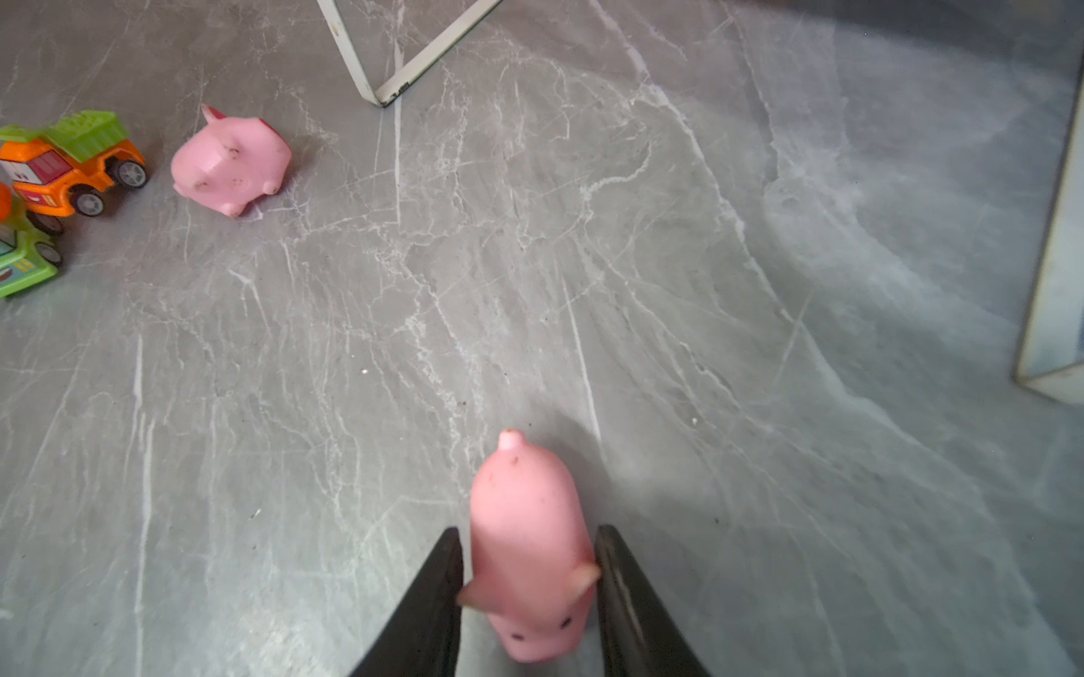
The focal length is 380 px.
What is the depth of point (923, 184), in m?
0.148
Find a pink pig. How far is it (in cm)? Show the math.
Pixel: (227, 167)
Edge pixels: (210, 208), (252, 118)
Size in pixels = √((252 − 210)² + (208 − 118)²) = 99 px
True size ≈ 4.2 cm
Distance from the camera = focal length × true size ÷ size in pixels = 380 × 4.2 ÷ 99 = 16.1 cm
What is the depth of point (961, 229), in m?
0.138
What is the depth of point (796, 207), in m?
0.150
